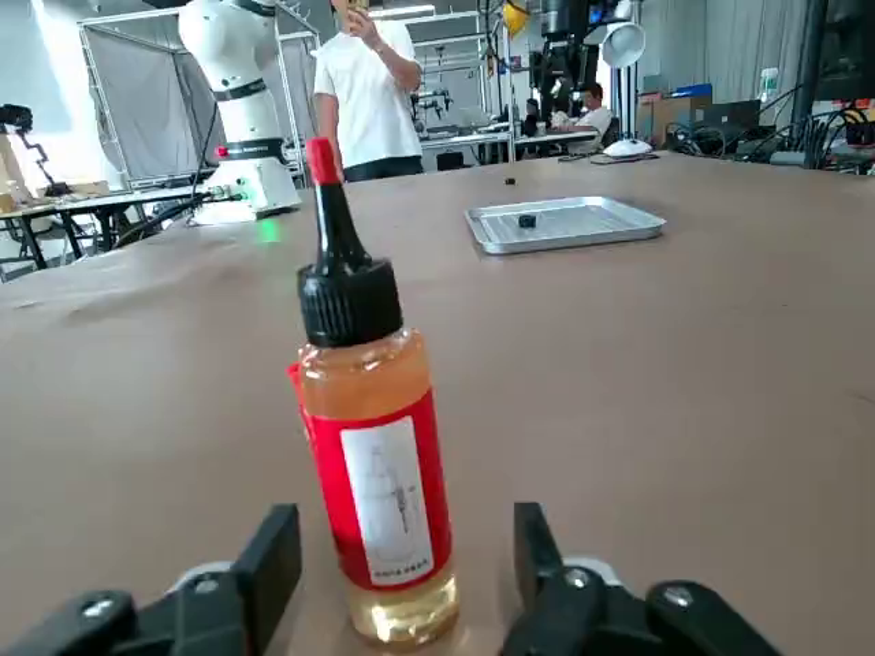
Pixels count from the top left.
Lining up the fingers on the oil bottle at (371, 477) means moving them 0.007 m to the left and 0.025 m up.
